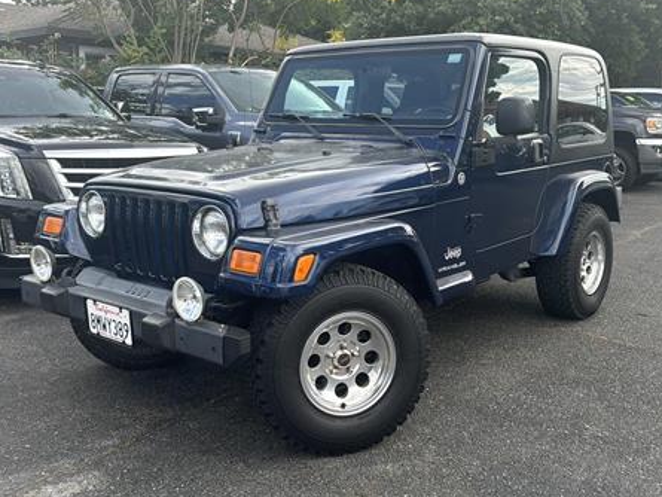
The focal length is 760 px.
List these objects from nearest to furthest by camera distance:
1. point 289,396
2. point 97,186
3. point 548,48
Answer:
1. point 289,396
2. point 97,186
3. point 548,48

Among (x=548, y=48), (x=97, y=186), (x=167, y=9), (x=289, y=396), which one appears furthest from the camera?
(x=167, y=9)

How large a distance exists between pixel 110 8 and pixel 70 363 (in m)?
11.6

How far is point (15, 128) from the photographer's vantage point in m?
5.89

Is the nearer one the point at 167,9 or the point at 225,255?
the point at 225,255

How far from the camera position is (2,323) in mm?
5312

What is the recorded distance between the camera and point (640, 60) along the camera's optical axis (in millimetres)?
17739

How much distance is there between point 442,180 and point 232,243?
1.25 m

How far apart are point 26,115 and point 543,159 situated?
4.31 m

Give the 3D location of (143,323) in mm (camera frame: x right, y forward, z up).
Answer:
(-792, 3262, -317)

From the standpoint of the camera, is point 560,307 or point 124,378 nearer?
point 124,378

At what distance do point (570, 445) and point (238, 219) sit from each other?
1.81m

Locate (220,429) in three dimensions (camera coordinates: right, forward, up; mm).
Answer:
(-523, 3675, -861)

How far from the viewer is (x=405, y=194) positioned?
12.0ft

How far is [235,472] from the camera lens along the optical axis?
327 centimetres

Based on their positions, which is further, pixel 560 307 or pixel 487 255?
pixel 560 307

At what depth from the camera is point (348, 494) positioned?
10.1 feet

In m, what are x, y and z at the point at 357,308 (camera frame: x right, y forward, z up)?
(0.12, 3.30, -0.26)

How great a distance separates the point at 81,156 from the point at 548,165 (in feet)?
10.8

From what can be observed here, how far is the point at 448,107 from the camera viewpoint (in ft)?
13.3

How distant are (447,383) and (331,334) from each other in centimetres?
111

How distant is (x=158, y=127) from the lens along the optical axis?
8.71m

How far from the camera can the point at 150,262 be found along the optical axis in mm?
3497
